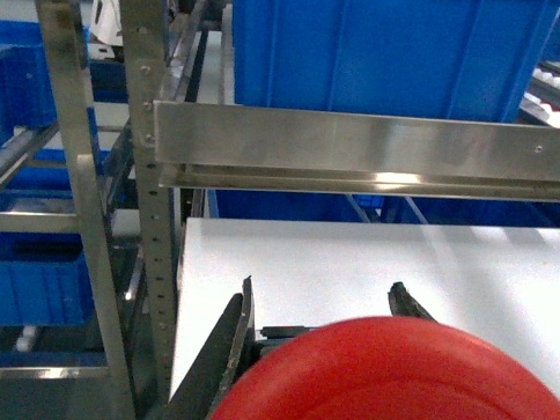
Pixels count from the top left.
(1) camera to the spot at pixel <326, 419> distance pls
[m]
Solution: 0.063
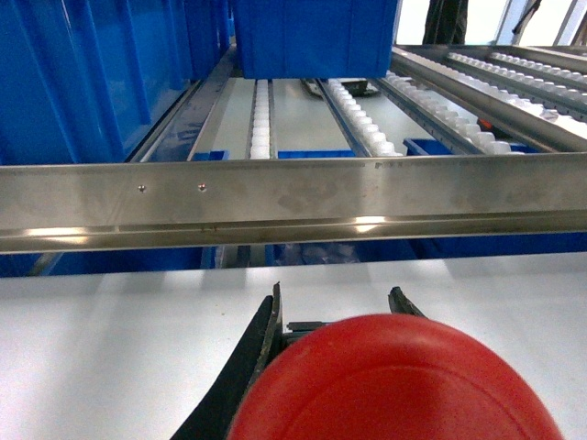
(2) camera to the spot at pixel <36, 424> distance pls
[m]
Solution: 0.331
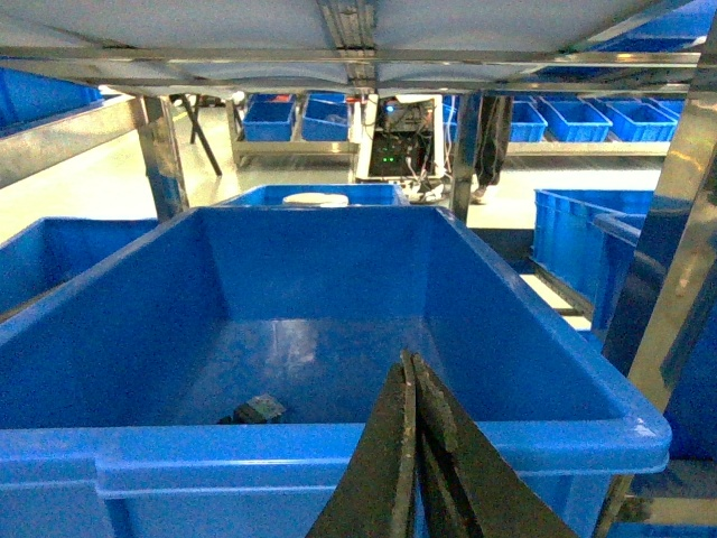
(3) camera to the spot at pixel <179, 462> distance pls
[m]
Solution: 0.169
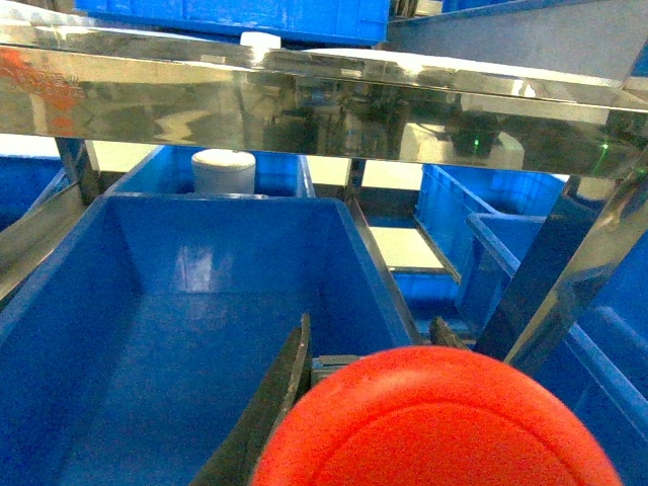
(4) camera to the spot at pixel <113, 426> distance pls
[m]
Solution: 0.452
